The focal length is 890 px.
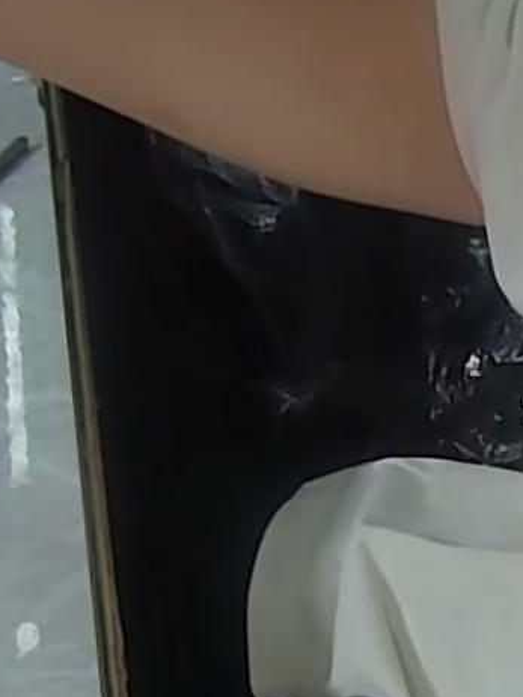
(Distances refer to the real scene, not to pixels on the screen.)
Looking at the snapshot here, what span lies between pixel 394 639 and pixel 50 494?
13.5 centimetres

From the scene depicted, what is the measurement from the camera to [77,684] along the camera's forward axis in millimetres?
255

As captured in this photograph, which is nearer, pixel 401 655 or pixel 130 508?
pixel 401 655

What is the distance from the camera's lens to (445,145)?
0.875ft

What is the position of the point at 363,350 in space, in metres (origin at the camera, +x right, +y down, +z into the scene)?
(0.071, 0.003, 0.629)

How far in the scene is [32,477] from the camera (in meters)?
0.293

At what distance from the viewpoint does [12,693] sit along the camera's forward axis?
0.255 m

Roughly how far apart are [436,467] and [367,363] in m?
0.236

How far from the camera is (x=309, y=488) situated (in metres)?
0.420

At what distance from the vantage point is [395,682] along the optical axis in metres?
0.308

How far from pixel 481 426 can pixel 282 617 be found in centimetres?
23.6

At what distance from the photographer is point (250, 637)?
1.152ft

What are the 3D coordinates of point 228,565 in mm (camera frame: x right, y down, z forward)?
(-23, 153, 613)

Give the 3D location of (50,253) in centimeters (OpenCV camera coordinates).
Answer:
(-8.1, -3.6, 34.5)

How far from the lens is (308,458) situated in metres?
0.615

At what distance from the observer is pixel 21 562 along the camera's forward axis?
276mm

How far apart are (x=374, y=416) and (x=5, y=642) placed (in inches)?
14.85

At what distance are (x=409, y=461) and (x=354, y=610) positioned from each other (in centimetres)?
9.9

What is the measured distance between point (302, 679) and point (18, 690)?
12.2 centimetres
